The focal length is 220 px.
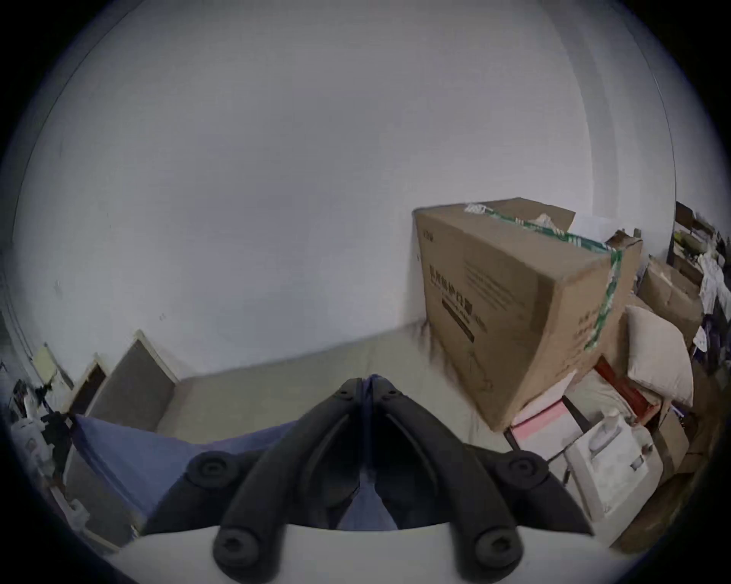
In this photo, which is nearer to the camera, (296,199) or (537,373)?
(537,373)

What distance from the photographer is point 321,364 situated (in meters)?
0.88

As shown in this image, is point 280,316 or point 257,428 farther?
point 280,316

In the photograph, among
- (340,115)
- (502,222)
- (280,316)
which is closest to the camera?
(502,222)

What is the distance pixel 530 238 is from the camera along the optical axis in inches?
14.57

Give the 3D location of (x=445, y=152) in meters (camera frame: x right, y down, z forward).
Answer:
(0.292, -0.514, 0.650)

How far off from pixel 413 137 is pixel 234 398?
126.4 cm

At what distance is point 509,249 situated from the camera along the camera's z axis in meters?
0.34

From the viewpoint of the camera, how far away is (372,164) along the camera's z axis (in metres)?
0.65

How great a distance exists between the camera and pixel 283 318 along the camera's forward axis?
0.87 m

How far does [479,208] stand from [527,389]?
23.23 inches

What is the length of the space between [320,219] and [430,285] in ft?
1.57

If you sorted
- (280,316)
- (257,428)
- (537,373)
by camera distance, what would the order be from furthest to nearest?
(280,316) > (257,428) > (537,373)

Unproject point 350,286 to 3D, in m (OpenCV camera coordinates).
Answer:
(-0.061, -0.022, 0.854)

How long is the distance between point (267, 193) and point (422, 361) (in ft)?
2.71

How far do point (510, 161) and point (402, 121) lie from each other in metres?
0.51

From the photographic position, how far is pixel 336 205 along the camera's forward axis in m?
0.70

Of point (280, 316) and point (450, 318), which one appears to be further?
point (280, 316)

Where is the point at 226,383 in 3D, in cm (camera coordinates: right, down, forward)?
(-68.1, 44.5, 86.1)

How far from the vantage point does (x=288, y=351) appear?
95.3 cm

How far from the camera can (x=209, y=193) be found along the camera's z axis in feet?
1.92

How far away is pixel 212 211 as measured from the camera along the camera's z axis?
0.62 m

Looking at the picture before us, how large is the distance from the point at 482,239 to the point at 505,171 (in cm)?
60.6
